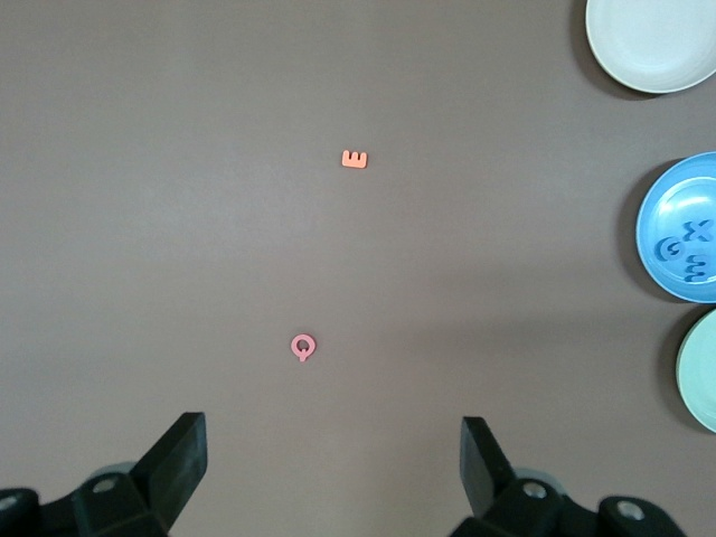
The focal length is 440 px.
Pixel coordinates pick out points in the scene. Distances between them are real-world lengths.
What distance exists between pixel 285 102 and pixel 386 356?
0.38 meters

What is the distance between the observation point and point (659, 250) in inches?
23.00

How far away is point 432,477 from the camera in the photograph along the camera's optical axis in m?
0.63

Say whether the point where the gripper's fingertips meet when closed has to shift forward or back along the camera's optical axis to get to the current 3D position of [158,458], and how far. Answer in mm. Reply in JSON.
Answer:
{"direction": "back", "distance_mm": 42}

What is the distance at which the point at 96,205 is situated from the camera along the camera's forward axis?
1.970 feet

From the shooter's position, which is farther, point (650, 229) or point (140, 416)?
point (140, 416)

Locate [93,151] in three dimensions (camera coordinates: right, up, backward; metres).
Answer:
(-0.370, 0.168, -0.593)

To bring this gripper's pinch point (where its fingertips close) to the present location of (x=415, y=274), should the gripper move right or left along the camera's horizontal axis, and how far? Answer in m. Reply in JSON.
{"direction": "right", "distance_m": 0.085}

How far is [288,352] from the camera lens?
0.61m

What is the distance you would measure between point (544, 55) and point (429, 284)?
13.44 inches

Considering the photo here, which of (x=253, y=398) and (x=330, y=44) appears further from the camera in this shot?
(x=253, y=398)

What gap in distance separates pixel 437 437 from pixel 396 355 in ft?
0.45

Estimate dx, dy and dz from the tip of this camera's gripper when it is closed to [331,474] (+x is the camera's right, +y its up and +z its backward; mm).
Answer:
(-33, -232, -467)

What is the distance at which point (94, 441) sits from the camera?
63.3cm

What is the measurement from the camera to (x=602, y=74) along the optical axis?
0.57m

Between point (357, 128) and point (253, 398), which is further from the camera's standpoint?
point (253, 398)

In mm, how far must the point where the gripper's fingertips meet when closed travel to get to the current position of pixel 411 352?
457

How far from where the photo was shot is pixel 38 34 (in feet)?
1.90

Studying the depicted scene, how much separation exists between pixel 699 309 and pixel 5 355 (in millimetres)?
990

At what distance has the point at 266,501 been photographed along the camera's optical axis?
2.089 ft

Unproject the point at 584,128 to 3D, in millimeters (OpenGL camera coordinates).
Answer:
(300, 195, -579)

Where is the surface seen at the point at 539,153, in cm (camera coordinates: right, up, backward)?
(24.1, 16.1, -58.3)

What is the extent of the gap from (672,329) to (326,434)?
1.680ft

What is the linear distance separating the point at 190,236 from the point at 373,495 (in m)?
0.46

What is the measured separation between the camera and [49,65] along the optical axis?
1.914 ft
